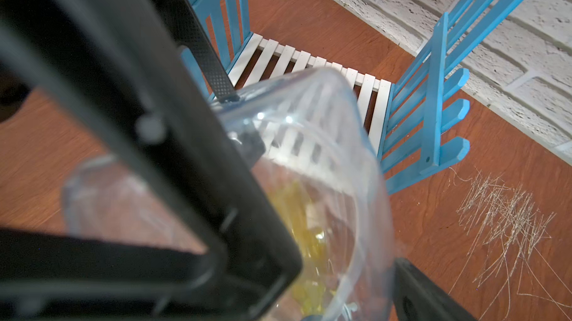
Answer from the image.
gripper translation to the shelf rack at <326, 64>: Right by 6.4 centimetres / up by 4.5 centimetres / forward by 37.1 centimetres
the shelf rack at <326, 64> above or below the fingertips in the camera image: Above
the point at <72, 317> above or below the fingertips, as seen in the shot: Below
